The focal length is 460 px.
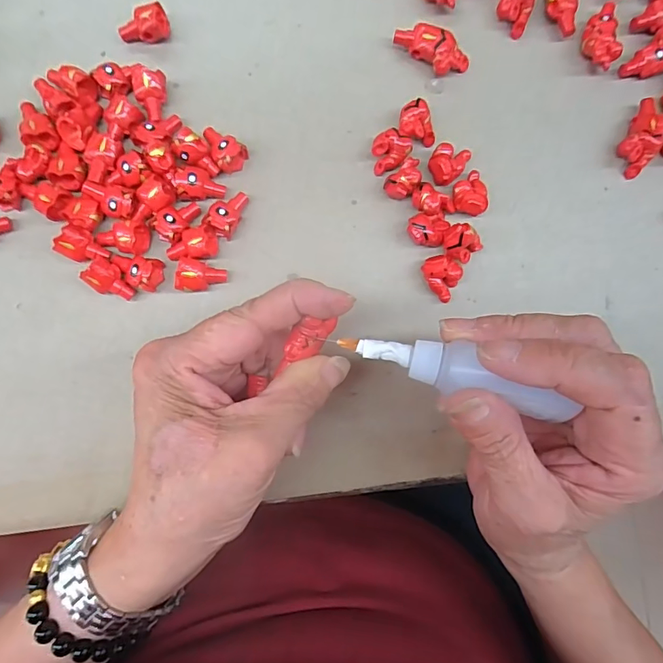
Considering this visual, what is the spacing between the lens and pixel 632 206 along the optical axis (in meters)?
0.258

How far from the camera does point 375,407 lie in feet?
0.804

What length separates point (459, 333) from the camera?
18.2 cm

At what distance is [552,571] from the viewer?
8.19 inches

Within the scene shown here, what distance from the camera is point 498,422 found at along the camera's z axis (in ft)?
0.558

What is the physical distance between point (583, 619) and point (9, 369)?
304mm

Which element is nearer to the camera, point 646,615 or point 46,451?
point 46,451

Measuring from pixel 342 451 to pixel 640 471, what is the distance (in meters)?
0.135

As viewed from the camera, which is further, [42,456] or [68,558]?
[42,456]

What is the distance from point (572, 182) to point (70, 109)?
270 mm

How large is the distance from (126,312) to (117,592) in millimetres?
130

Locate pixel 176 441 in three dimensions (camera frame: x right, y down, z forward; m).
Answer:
(-0.058, 0.041, 0.172)

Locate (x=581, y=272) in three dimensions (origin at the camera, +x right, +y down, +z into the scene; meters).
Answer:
(0.139, -0.033, 0.255)

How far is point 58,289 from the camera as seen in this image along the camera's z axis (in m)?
0.241

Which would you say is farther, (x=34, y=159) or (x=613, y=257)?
(x=613, y=257)

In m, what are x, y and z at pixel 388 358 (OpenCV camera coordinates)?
(0.023, 0.011, 0.186)

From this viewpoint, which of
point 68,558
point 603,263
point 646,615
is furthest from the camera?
point 646,615

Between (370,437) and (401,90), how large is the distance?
0.193 metres

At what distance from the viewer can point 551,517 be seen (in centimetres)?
16.7

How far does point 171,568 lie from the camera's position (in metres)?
0.176

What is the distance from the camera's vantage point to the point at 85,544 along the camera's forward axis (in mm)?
189

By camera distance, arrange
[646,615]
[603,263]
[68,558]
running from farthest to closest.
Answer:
[646,615]
[603,263]
[68,558]
